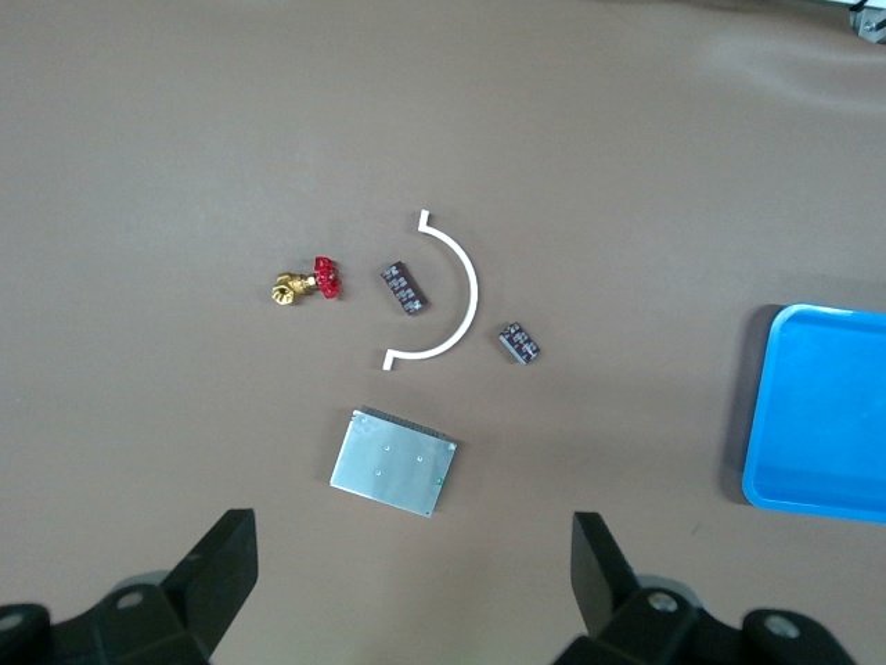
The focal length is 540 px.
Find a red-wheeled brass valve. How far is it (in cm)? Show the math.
Location: (294, 284)
Edges: (275, 284), (338, 275)
Size in the image = √((338 - 275)² + (284 - 275)²) = 64 px
Physical size ≈ 7.5 cm
Distance from the camera = focal length · physical size / size in the image = 540 · 7.5 / 64 = 63.3 cm
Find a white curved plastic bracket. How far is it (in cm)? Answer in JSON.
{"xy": [425, 227], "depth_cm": 64.7}
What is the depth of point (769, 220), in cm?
67.6
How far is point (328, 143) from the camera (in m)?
0.651
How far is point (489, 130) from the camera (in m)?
0.656
